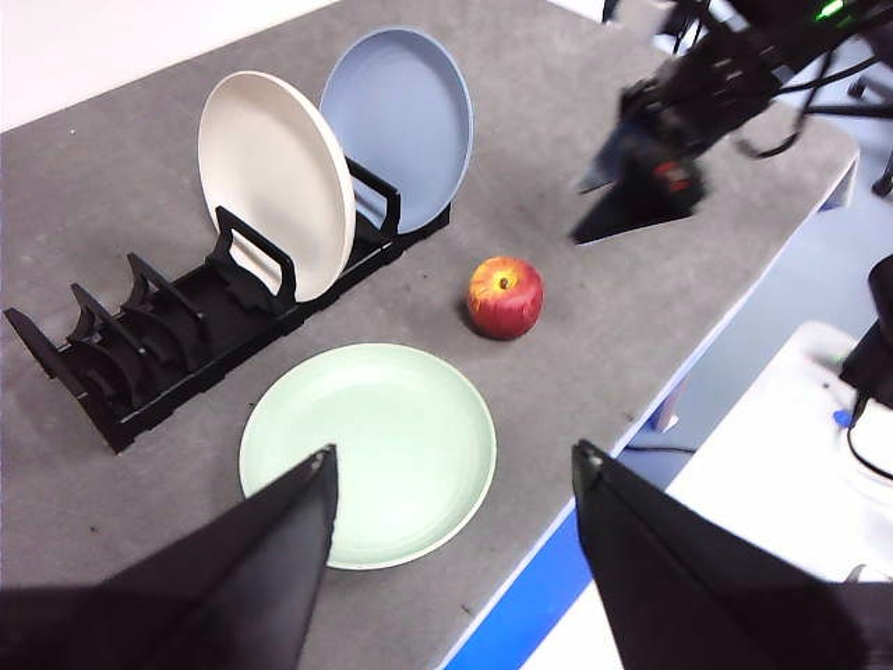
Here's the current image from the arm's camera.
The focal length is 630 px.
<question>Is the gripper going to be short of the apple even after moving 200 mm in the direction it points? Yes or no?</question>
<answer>yes</answer>
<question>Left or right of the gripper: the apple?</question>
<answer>right</answer>
